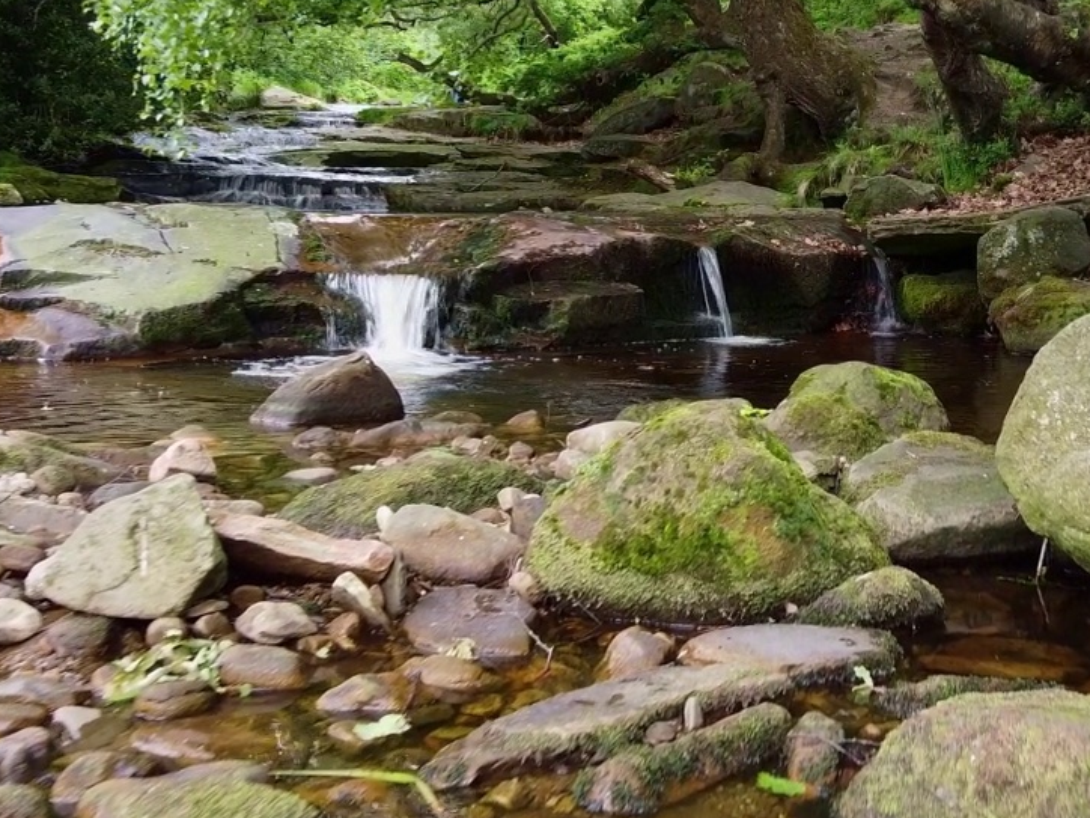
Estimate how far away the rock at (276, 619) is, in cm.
307.0
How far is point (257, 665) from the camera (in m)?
2.855
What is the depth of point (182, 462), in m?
4.711
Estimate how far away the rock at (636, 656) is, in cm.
298.0
